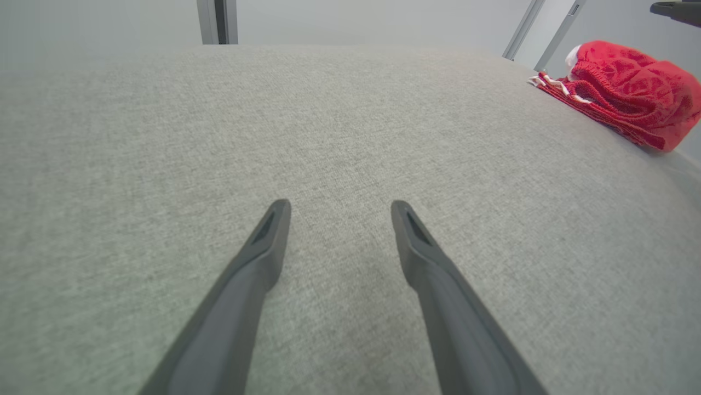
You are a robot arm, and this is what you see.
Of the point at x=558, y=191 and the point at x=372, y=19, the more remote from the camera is the point at x=372, y=19.
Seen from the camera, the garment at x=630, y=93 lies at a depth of twenty-nine centimetres.
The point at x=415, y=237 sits eight centimetres from the camera.
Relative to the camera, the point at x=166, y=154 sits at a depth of thirteen centimetres.
